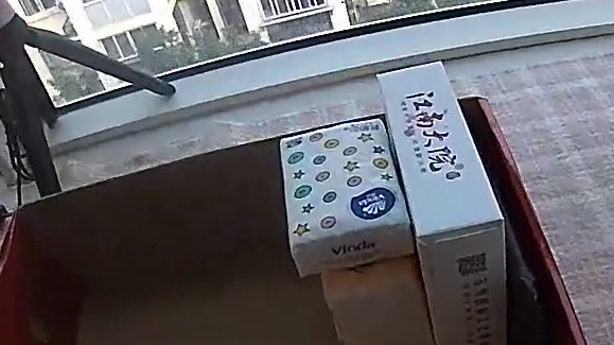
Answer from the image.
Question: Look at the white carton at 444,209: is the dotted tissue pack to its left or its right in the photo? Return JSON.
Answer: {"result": "left"}

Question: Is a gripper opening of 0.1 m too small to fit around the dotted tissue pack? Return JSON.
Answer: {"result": false}

